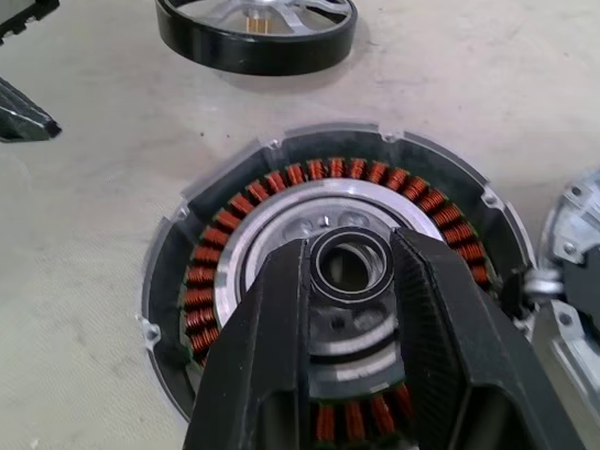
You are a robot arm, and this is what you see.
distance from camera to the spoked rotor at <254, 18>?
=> 7.1 in
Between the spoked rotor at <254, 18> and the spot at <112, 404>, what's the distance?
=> 6.0 in
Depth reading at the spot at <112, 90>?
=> 7.7 in
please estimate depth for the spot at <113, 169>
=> 6.7 in
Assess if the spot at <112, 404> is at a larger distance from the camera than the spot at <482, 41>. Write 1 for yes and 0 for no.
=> 0
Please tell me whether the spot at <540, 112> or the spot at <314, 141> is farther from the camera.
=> The spot at <540, 112>
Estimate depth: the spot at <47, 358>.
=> 5.1 in
